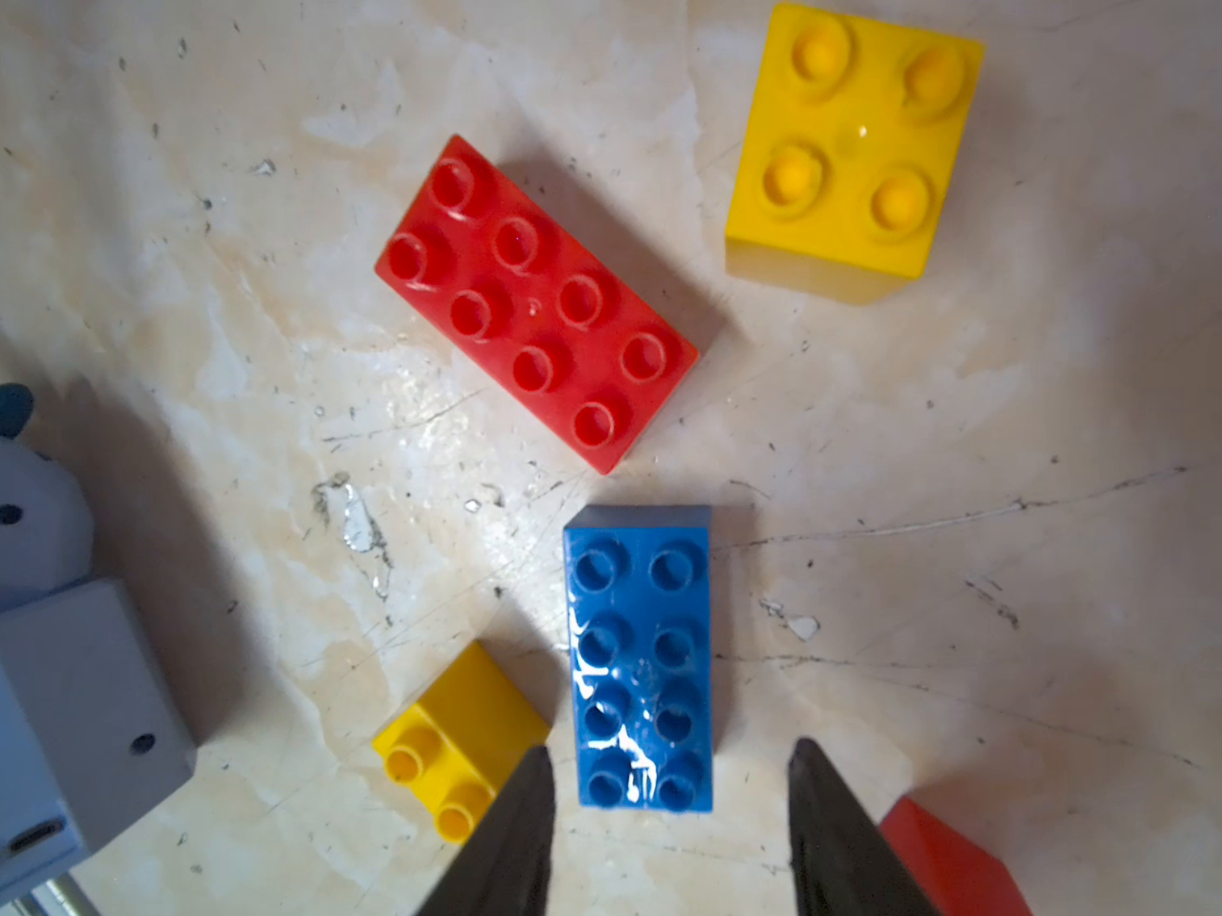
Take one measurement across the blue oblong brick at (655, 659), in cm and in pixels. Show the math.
True size ≈ 3.0 cm
Edges: (570, 661), (710, 659)
Size in pixels = √((710 − 570)² + (661 − 659)²) = 140 px
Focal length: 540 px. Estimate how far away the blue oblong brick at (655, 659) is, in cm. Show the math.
Distance = focal length × true size ÷ size in pixels = 540 × 3.0 ÷ 140 = 11.6 cm
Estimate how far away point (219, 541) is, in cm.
15.0
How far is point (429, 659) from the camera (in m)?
0.148
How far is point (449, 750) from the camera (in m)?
0.118
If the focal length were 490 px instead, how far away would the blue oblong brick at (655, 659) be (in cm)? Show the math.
Distance = focal length × true size ÷ size in pixels = 490 × 3.0 ÷ 140 = 10.5 cm
